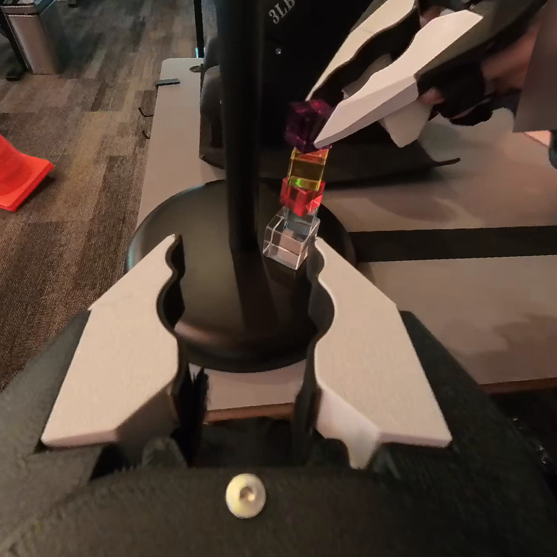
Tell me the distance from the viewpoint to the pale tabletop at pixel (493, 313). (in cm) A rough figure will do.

35 cm

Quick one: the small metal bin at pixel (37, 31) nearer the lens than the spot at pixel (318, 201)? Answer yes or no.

no

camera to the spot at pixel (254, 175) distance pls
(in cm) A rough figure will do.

26 cm

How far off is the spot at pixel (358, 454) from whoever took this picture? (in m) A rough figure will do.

0.07 m

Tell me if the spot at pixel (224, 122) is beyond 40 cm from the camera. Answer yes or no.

no

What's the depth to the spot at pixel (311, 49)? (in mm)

405 mm

